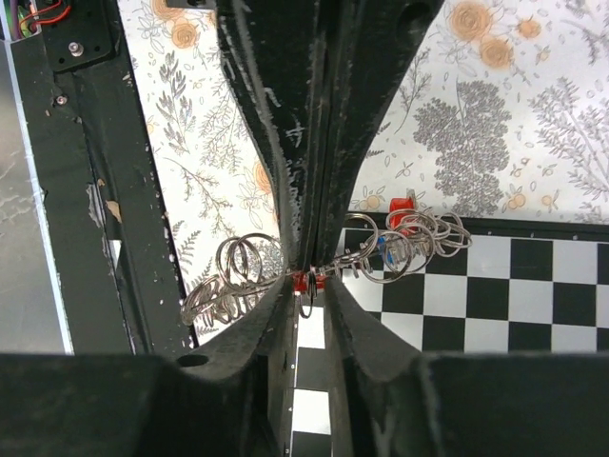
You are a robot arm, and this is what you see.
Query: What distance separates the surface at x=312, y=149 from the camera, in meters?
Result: 0.106 m.
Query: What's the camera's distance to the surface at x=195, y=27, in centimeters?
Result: 42.3 cm.
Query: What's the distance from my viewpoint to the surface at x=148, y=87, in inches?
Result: 16.6 in.
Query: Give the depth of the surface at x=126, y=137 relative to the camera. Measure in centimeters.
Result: 41.9 cm.
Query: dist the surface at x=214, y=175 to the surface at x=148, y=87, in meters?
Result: 0.118 m.
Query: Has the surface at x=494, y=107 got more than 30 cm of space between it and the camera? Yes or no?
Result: Yes.
